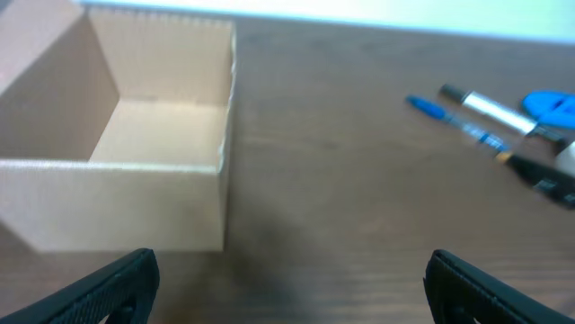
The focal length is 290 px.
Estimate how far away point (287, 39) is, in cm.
49.0
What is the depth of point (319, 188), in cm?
28.8
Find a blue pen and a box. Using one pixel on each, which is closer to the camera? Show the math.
Blue pen: at (428, 107), depth: about 39.9 cm
Box: at (117, 75), depth: about 31.2 cm
Comparison: 31.2 < 39.9
Closer: box
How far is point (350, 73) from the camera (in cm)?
44.6
